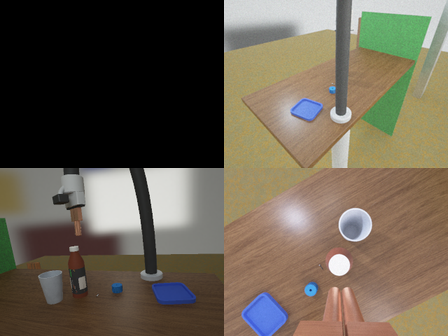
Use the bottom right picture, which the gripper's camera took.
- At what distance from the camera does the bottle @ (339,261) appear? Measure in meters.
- Approximately 0.136 m.
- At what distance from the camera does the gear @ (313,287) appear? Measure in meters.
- Approximately 0.289 m.
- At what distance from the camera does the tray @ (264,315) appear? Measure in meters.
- Approximately 0.316 m.
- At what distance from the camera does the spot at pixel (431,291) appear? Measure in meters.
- Approximately 0.301 m.
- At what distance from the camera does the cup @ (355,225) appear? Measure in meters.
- Approximately 0.288 m.
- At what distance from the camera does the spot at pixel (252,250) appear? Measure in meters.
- Approximately 0.317 m.
